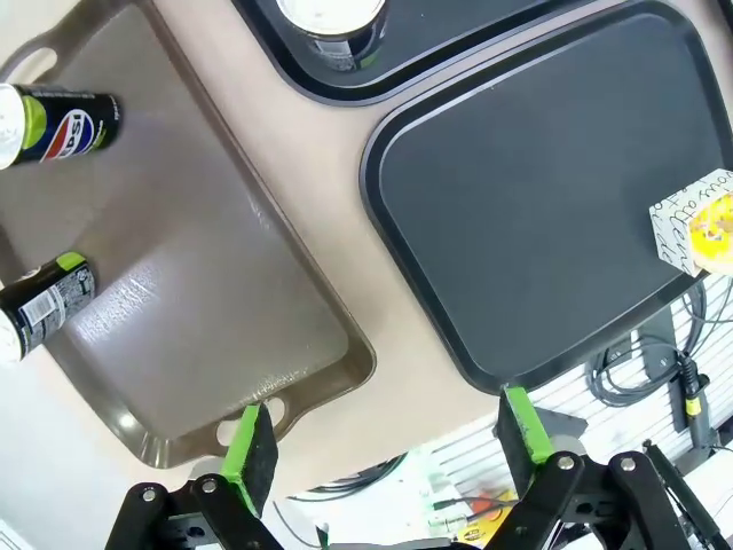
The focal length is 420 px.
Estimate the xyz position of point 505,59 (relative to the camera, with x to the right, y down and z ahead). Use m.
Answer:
(0.102, -0.162, 0.263)

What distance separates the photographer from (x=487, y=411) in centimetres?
37.2

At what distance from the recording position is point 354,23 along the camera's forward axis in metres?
0.16

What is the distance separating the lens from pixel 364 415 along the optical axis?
369 millimetres

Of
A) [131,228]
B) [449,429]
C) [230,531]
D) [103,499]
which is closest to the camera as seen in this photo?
[230,531]

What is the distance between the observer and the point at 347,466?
39.5 centimetres

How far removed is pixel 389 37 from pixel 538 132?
0.13 meters

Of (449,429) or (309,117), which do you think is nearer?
(309,117)

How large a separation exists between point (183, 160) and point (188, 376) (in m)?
0.19

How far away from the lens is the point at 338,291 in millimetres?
326

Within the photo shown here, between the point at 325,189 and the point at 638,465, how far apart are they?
0.860ft

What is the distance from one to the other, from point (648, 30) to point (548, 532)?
1.226 ft

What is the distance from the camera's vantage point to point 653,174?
0.29 metres

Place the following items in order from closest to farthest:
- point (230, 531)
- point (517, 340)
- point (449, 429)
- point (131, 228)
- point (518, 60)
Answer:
point (230, 531) < point (518, 60) < point (131, 228) < point (517, 340) < point (449, 429)

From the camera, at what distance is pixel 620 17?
0.24m

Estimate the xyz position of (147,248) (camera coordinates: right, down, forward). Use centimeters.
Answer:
(-18.0, -2.7, 30.9)

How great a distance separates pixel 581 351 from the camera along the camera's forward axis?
34.9cm

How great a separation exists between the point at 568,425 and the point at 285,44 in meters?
0.61

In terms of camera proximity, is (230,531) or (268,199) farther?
(268,199)

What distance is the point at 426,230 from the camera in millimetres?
308

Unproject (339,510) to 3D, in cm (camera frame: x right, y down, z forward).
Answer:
(-4.0, 34.1, 55.2)

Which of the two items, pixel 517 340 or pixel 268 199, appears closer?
pixel 268 199

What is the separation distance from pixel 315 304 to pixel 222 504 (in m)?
0.24
